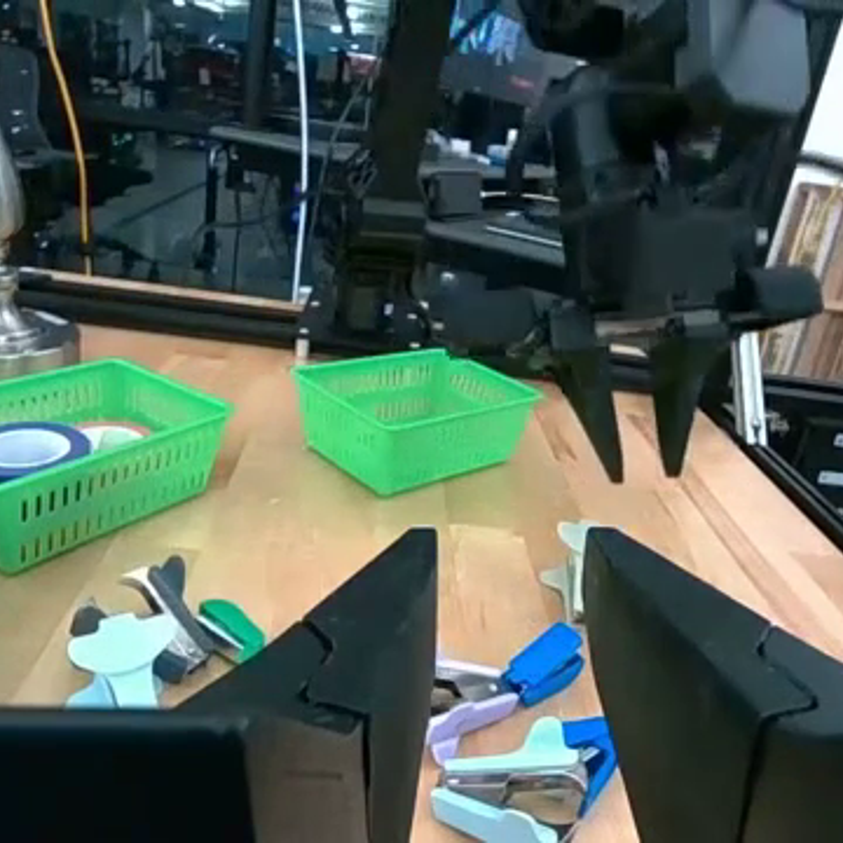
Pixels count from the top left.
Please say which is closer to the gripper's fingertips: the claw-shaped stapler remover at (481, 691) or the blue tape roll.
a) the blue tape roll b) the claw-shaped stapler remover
b)
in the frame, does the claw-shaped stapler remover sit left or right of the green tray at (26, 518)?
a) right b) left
a)
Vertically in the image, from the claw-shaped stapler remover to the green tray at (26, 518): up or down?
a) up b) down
a)
